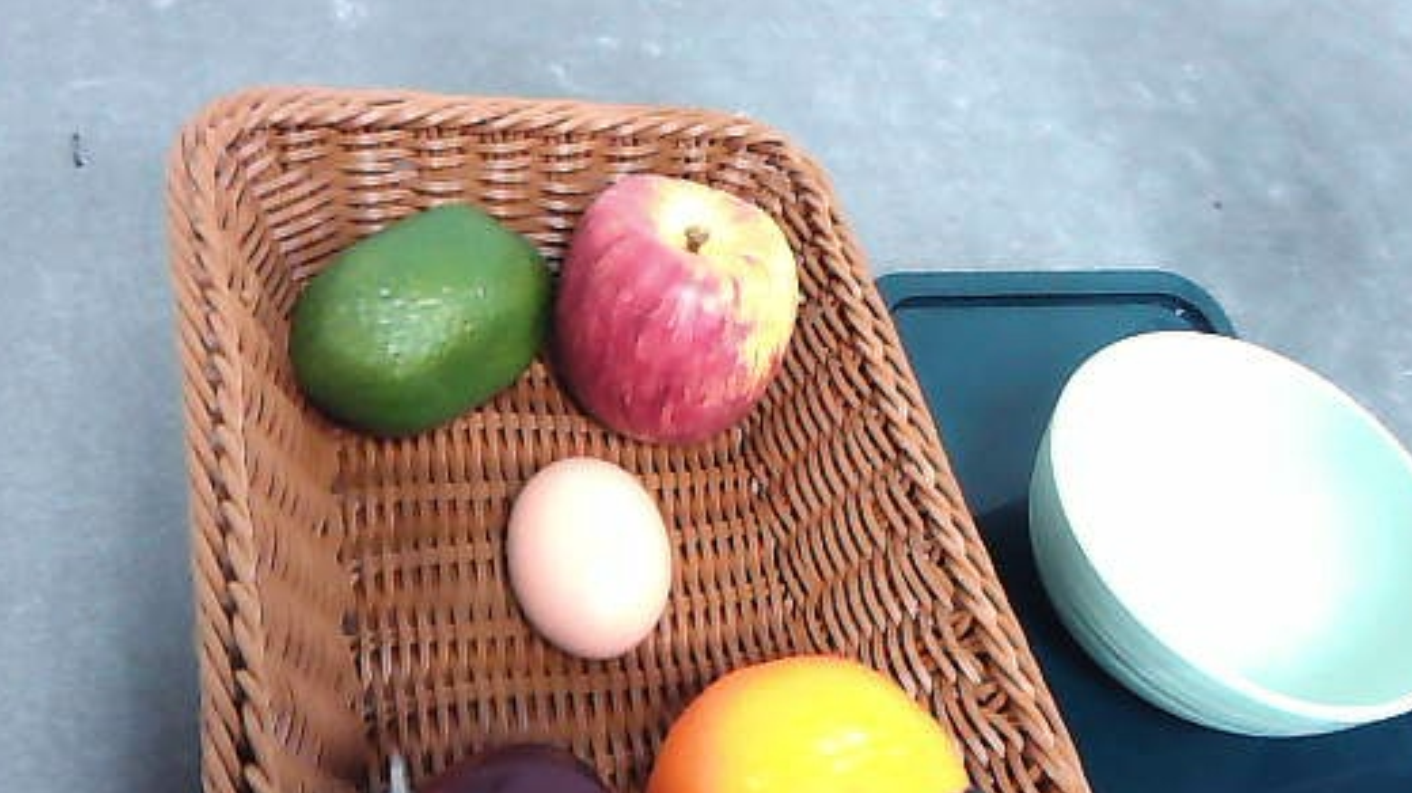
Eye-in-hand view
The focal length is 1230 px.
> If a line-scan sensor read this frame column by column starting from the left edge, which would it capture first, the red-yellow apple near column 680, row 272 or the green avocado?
The green avocado
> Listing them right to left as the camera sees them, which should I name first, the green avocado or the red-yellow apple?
The red-yellow apple
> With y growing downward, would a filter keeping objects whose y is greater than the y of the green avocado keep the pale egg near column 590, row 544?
Yes
